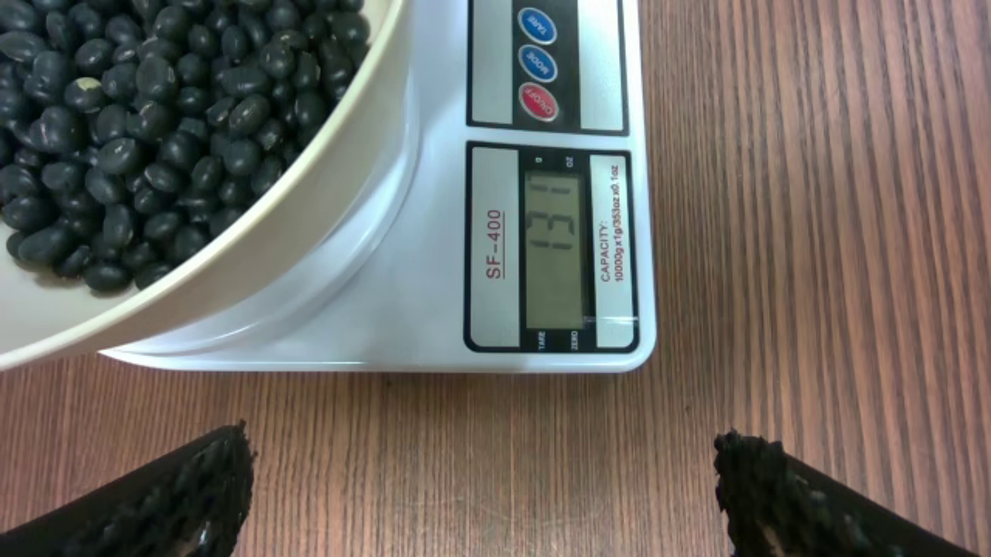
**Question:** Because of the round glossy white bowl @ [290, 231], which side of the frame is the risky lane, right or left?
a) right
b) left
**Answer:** b) left

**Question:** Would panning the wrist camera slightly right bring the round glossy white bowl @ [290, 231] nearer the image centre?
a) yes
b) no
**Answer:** b) no

